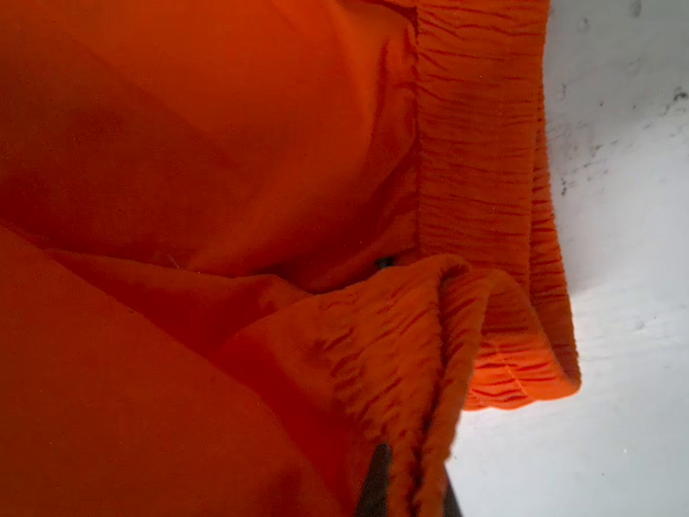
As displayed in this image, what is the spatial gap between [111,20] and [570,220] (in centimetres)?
22.8

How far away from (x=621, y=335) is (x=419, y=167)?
109mm

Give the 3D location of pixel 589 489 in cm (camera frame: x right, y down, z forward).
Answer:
(11.9, 10.5, 17.4)

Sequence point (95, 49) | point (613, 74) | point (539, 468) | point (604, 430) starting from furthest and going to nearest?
point (95, 49) → point (539, 468) → point (604, 430) → point (613, 74)

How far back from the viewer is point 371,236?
0.170 metres

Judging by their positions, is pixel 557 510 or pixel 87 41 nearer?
pixel 557 510

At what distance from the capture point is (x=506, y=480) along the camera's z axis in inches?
7.61

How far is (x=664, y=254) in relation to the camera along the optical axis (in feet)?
0.436

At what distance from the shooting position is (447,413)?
0.081m

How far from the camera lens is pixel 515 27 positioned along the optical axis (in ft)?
0.403

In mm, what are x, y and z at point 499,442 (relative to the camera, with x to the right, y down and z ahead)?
(80, 87, 189)

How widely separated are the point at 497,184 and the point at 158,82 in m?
0.164

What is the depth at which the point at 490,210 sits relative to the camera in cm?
13.7

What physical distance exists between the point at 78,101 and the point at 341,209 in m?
0.152

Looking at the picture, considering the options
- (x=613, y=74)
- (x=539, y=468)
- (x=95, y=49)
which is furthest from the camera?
(x=95, y=49)

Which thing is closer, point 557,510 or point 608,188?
point 608,188

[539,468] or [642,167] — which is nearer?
[642,167]

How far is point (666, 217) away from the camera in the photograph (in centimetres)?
12.9

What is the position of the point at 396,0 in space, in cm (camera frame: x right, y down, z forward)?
(2.0, -9.1, 14.0)

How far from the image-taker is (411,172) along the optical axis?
15.6 cm

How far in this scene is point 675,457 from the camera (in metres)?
0.152

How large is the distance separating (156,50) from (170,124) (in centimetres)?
3.1

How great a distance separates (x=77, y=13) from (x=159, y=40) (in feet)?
0.171
